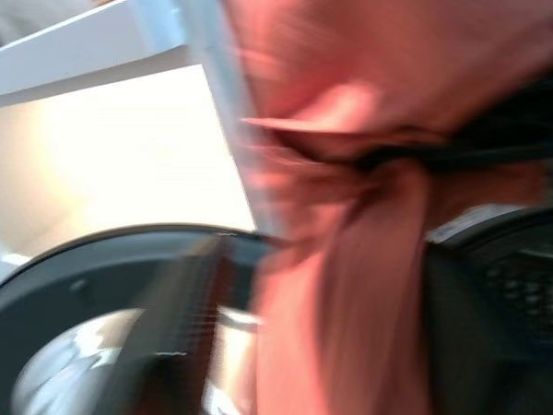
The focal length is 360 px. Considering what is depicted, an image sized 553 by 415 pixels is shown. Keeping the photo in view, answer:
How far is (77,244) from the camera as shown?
292 millimetres

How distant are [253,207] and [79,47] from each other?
0.196 m

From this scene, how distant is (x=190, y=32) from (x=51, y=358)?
0.291 m

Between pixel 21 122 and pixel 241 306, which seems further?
pixel 21 122

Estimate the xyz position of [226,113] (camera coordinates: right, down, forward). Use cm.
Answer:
(-4.1, -7.7, 29.6)

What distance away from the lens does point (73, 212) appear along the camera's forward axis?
3.044 feet

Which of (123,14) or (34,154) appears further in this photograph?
(34,154)

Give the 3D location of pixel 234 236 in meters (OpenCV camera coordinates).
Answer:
(-0.036, 0.025, 0.311)

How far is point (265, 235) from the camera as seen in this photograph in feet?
1.086

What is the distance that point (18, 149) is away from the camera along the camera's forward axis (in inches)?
31.79

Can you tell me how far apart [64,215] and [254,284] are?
2.662 ft

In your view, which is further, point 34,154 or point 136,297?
point 34,154

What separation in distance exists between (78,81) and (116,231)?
0.163 metres

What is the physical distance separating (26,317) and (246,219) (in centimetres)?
20.0

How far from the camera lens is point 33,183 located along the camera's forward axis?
0.845m

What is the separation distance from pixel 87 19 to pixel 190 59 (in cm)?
8.0

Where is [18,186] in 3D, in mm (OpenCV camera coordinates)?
(-597, -48, 820)

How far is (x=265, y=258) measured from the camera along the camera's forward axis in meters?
0.305

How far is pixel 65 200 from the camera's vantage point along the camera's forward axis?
91.4 centimetres

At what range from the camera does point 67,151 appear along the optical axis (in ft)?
2.945

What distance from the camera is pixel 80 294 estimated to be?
0.282 metres
